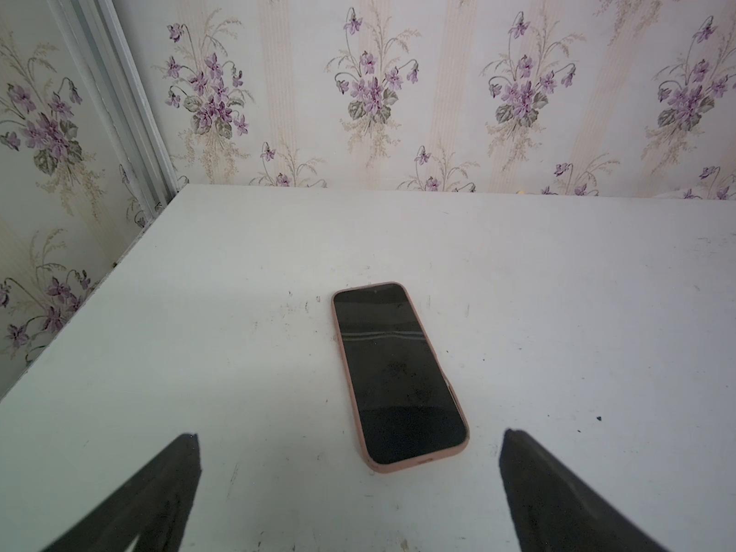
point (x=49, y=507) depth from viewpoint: 17.6 centimeters
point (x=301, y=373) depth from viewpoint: 24.7 centimeters
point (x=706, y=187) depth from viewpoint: 52.2 centimeters
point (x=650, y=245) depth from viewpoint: 39.4 centimeters
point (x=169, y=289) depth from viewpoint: 30.4 centimeters
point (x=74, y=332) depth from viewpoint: 26.2 centimeters
